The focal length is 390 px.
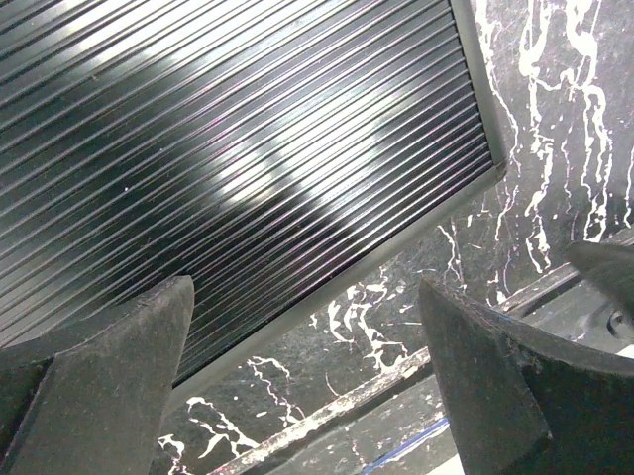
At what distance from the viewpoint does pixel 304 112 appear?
0.142 m

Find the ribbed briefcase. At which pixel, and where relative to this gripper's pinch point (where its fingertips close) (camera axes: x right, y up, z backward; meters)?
[249,148], offset (-0.020, 0.051, 0.009)

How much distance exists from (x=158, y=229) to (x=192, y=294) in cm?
2.9

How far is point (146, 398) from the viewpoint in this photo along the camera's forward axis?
0.109 m

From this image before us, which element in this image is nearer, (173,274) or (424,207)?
(173,274)

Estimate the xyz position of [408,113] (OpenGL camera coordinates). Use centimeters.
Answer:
(4.0, 5.2, -15.7)

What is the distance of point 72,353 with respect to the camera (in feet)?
0.246

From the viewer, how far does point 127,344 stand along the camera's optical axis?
9.7 centimetres

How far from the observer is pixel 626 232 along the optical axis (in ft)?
1.138

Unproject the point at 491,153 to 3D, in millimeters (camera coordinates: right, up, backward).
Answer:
(84, 40, -178)

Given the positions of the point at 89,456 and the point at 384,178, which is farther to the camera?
the point at 384,178

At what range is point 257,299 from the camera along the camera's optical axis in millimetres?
164

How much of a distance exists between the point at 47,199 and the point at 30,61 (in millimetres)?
40

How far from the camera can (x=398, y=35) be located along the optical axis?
0.471 feet

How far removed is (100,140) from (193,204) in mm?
36

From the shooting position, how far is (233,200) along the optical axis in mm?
145

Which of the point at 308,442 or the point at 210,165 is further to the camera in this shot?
the point at 308,442

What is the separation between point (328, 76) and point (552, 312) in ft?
1.085
